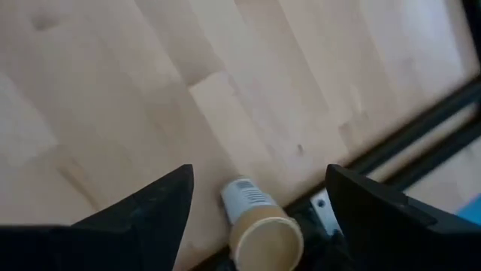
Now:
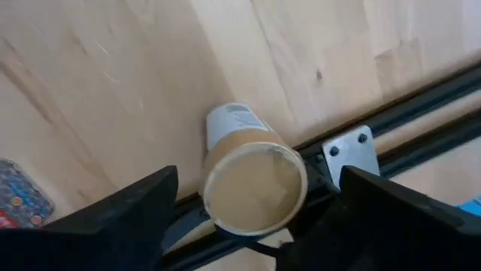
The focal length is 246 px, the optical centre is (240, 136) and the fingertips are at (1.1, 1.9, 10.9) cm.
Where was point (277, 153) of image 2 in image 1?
[281, 223]
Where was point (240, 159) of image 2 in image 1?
[257, 230]
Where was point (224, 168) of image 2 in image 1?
[247, 238]
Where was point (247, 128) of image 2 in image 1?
[257, 205]
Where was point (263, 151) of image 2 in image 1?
[271, 223]
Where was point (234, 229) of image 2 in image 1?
out of view
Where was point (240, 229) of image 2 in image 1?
out of view
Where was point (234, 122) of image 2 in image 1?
[246, 199]
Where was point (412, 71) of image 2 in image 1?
[367, 132]
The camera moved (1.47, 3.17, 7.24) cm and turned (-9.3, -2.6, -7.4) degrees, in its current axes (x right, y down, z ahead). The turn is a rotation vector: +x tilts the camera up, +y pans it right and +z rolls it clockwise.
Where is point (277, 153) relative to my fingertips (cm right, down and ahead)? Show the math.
Same point in image 1: (281, 223)
Lens distortion: small
Without the rotation = (281, 223) rotated by (9.3, 2.6, 7.4) degrees = (282, 186)
Parallax in y = 186 − 153 = 33 px
Pixels from centre = 186 − 136 = 50 px
Depth = (focal length × move down − pixels from centre × move ahead) ÷ parallax = (246 × 3.17 − 50 × 7.24) ÷ 33 = (779.82 − 362) ÷ 33 = 417.82 ÷ 33 = 12.7 cm
Right of the camera = (x − centre x) × depth ÷ focal length = (277 − 240) × 12.7 ÷ 246 = 1.9 cm
Down from the camera = (y − centre y) × depth ÷ focal length = (153 − 136) × 12.7 ÷ 246 = 0.9 cm
From the fingertips = (right, down, depth) − fingertips = (1.9, 0.9, 12.7) − (1.1, 1.9, 10.9) = (0.8, -1.0, 1.8) cm
Would closing now pinch that exact spot? no
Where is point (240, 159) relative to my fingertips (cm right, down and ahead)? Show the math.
Same point in image 1: (257, 230)
Lens distortion: small
Without the rotation = (257, 230) rotated by (9.3, 2.6, 7.4) degrees = (258, 189)
Parallax in y = 189 − 159 = 30 px
Pixels from centre = 189 − 136 = 53 px
Depth = (focal length × move down − pixels from centre × move ahead) ÷ parallax = (246 × 3.17 − 53 × 7.24) ÷ 30 = (779.82 − 383.72) ÷ 30 = 396.1 ÷ 30 = 13.2 cm
Right of the camera = (x − centre x) × depth ÷ focal length = (240 − 240) × 13.2 ÷ 246 = 0.0 cm
Down from the camera = (y − centre y) × depth ÷ focal length = (159 − 136) × 13.2 ÷ 246 = 1.2 cm
From the fingertips = (right, down, depth) − fingertips = (0.0, 1.2, 13.2) − (1.1, 1.9, 10.9) = (-1.1, -0.7, 2.3) cm
Would closing now pinch that exact spot? no
